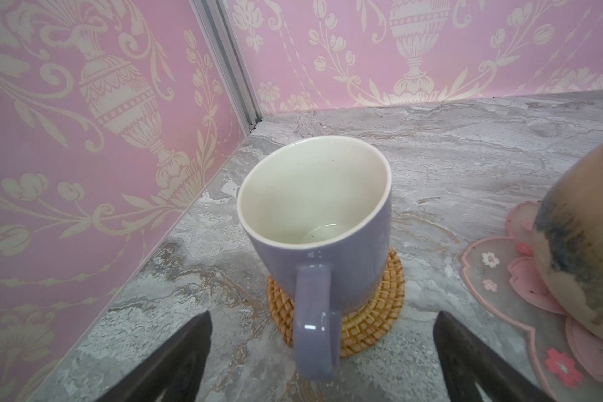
Query: Which way should I jog the tool to line it up with the rough woven rattan coaster at (369, 322), left or right?
Result: To bring the tool in line with the rough woven rattan coaster at (369, 322), nudge it right.
Query: How far forward along the approach axis does the flower coaster at (581, 368) sit relative to the gripper's fingertips? Roughly is fine.
Result: Along the gripper's pointing direction, the flower coaster at (581, 368) lies ahead of the fingertips by 8 millimetres.
Query: What's the straight-line gap from fingertip to the lavender mug at (314, 196)? Roughly is fine.
Result: The lavender mug at (314, 196) lies roughly 108 millimetres from the fingertips.
Query: Distance the end effector must still advance to come level with the beige mug at (592, 244)? Roughly is fine.
Result: The beige mug at (592, 244) lies ahead of the gripper tips, along the gripper axis, by 19 millimetres.
Query: What side-to-side motion aligns the claw with the beige mug at (592, 244)? Roughly is fine.
Result: Centering the tool tip on the beige mug at (592, 244) calls for a sideways translation of 122 millimetres to the right.
Query: For the flower coaster at (581, 368), give the up-or-down offset from the gripper's boresight in the wrist image. Roughly is fine.
Result: The end-effector-frame vertical offset from the gripper line to the flower coaster at (581, 368) comes out to 47 millimetres down.
Query: Need the left-right offset of the flower coaster at (581, 368) wrt the fingertips. Roughly is fine.
Result: Centering the tool tip on the flower coaster at (581, 368) calls for a sideways translation of 141 millimetres to the right.
Query: If the gripper moves 60 millimetres in the direction it points, is it still short of the rough woven rattan coaster at (369, 322), or not? (Y/N)
Result: N.
